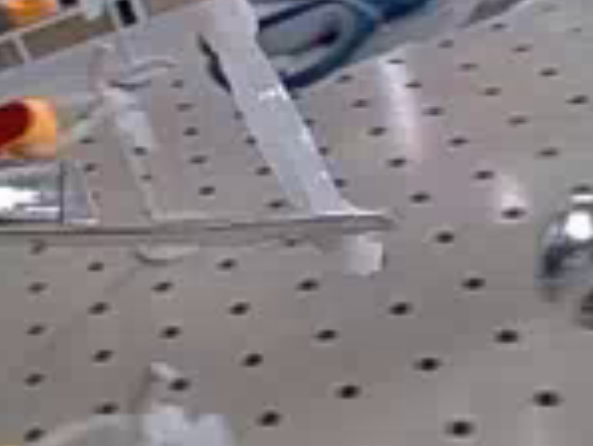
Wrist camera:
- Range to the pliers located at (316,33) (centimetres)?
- 33.2 cm.
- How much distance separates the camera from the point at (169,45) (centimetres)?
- 54.7 cm.
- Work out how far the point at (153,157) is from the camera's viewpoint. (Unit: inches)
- 17.7 in.
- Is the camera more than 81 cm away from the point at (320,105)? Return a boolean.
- False
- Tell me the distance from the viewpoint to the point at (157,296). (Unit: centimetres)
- 36.4 cm.
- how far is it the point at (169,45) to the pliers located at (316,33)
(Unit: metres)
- 0.236 m.
